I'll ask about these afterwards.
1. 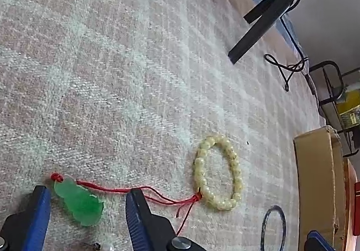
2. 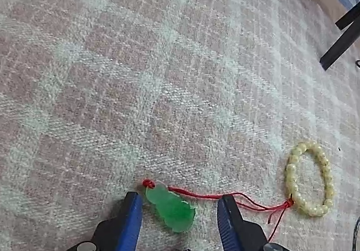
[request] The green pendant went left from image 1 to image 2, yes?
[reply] no
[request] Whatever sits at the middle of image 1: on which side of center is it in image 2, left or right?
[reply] right
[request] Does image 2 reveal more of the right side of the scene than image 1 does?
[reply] no
